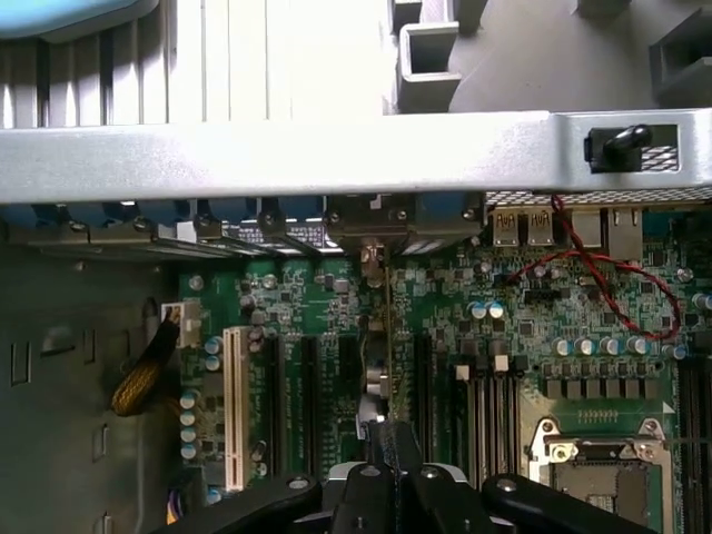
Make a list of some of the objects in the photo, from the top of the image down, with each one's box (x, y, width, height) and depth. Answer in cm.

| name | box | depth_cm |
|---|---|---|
| blue plastic object | [419, 191, 47, 29] | 12.5 |
| blue plastic object | [278, 196, 46, 25] | 12.6 |
| blue plastic object | [197, 198, 60, 27] | 12.6 |
| blue plastic object | [138, 200, 53, 27] | 12.7 |
| blue plastic object | [67, 202, 63, 26] | 12.7 |
| blue plastic object | [0, 205, 60, 23] | 12.7 |
| black yellow cable bundle | [111, 307, 69, 110] | 17.9 |
| black yellow cable bundle | [166, 490, 18, 35] | 21.2 |

